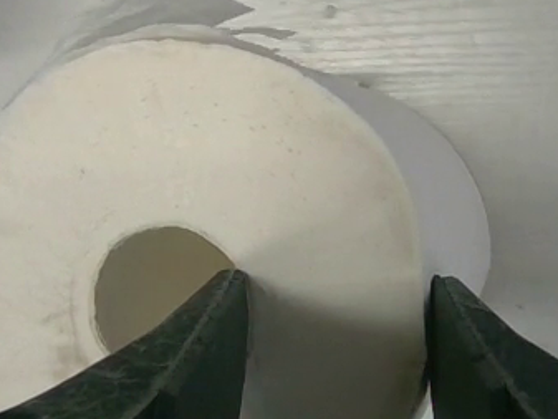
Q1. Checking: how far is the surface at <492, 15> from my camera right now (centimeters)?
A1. 22.0 cm

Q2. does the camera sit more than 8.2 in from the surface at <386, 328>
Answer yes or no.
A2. No

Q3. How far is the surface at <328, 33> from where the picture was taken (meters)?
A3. 0.237 m

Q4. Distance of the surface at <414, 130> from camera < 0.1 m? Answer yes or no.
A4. No

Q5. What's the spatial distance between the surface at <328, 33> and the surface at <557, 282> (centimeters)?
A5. 11.0 cm

